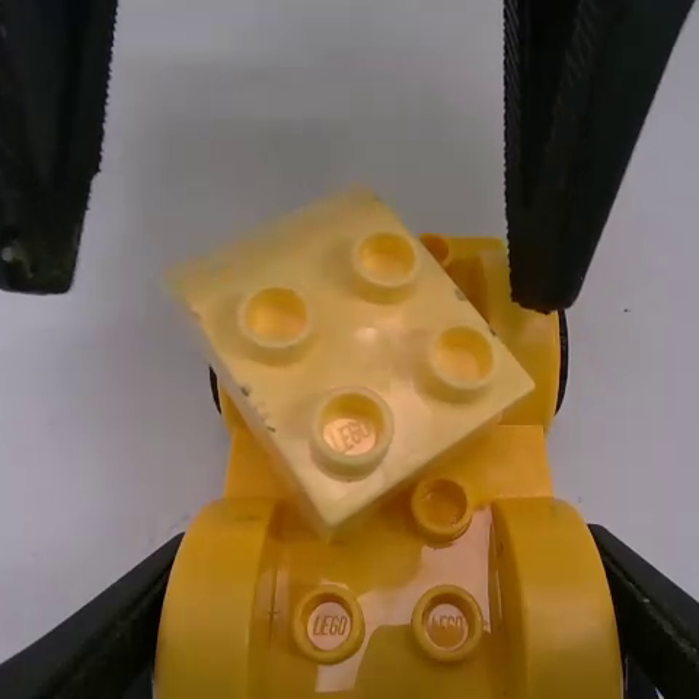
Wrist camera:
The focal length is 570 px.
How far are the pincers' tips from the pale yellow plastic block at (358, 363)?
1.6 in
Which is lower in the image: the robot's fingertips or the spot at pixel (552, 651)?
the spot at pixel (552, 651)
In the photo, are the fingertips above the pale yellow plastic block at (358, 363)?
no
